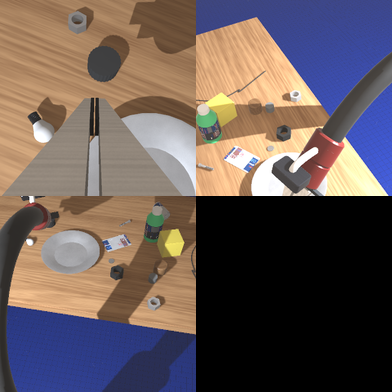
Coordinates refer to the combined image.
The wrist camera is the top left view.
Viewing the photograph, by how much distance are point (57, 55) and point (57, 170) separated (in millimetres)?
187

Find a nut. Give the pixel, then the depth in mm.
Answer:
[77,18], 230 mm

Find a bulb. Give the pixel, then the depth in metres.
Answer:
(41, 128), 0.170 metres

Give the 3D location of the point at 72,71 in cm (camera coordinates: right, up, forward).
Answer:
(-3.5, 3.7, 21.4)

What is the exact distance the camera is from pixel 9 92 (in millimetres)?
198

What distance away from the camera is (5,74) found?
0.204m

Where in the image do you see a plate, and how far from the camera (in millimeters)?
(178, 164), 192 millimeters

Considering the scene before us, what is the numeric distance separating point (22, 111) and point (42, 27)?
0.125 meters

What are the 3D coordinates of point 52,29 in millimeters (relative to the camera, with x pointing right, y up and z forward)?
(-67, 102, 228)

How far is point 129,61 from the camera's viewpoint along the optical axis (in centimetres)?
22.6

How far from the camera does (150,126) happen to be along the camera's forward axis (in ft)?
0.624

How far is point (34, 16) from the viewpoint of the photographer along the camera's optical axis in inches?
9.06

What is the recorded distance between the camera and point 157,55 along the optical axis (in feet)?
0.765

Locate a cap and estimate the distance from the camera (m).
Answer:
(103, 63), 0.197 m

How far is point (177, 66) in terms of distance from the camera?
232 mm

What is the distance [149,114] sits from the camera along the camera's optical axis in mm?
189
